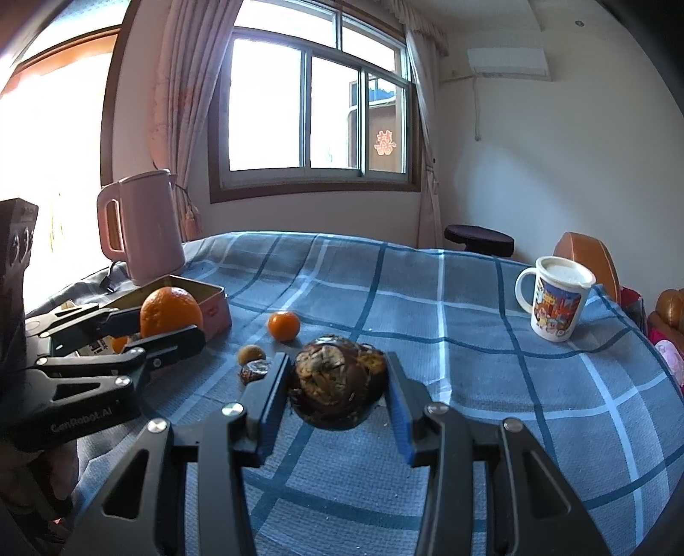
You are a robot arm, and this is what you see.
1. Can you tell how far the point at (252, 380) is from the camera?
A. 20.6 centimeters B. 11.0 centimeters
A. 20.6 centimeters
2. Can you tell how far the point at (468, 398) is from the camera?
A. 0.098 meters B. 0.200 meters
B. 0.200 meters
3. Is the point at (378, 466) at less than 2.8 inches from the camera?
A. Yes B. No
B. No
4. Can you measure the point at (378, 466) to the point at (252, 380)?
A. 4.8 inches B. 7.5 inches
A. 4.8 inches
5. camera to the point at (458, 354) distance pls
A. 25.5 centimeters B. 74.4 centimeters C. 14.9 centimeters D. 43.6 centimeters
A. 25.5 centimeters
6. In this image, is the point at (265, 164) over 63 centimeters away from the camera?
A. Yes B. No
A. Yes
